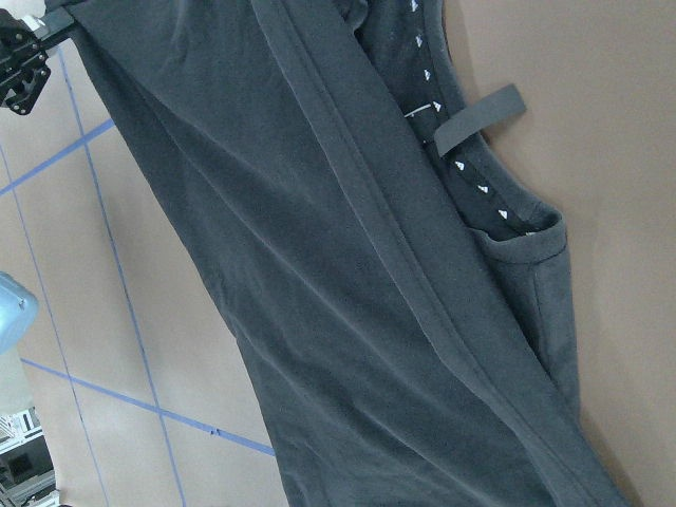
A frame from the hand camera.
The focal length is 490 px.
The real-world distance between point (198, 80) and point (466, 267) is approximately 277 mm.
From the camera's viewpoint, the farther of point (466, 267) and point (287, 424) is point (287, 424).
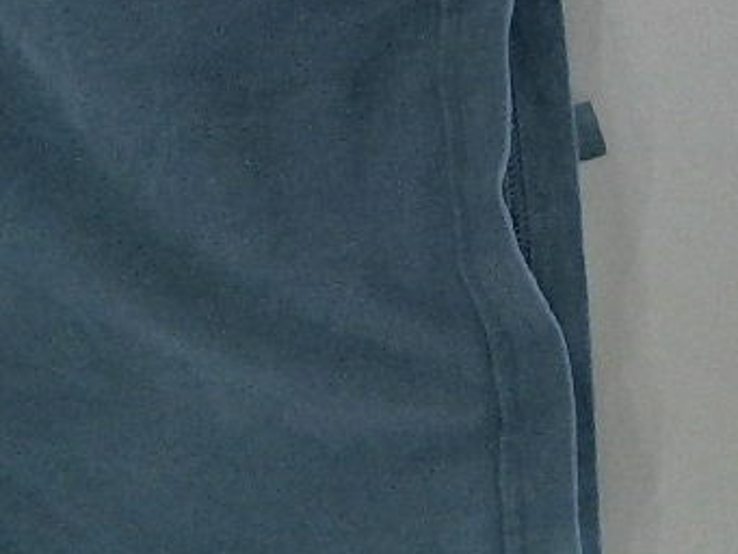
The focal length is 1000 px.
The real-world distance between point (410, 293) and point (576, 172) is approximately 59 mm.
From the camera's viewpoint, the farther of point (576, 172) and point (178, 537) is point (178, 537).
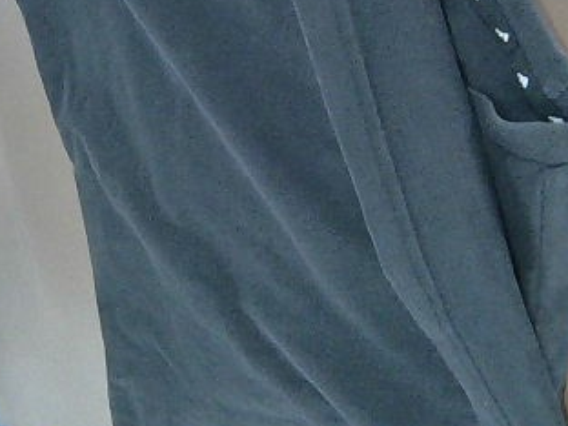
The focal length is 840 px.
The real-world distance between point (512, 64) and point (517, 263) is approximately 78 mm.
From the camera's viewpoint, the farther of point (95, 135) and point (512, 64) is point (95, 135).
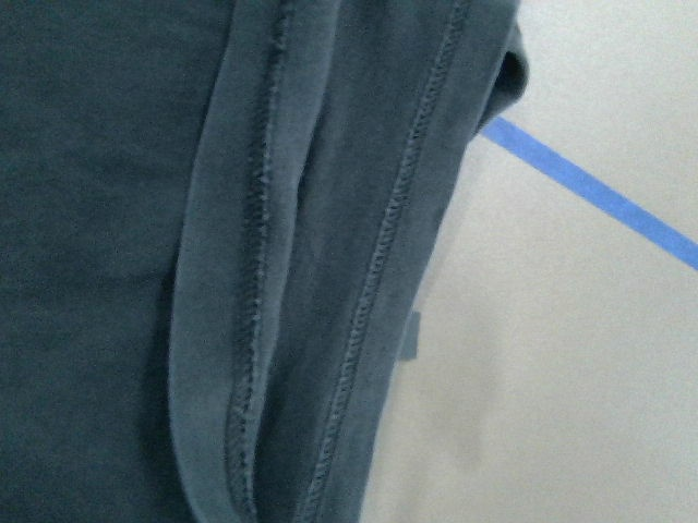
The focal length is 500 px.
The real-world distance between point (549, 232) and point (10, 424) is approximately 178 mm.
From the camera's viewpoint, the farther of point (549, 232) and point (65, 143) is point (549, 232).
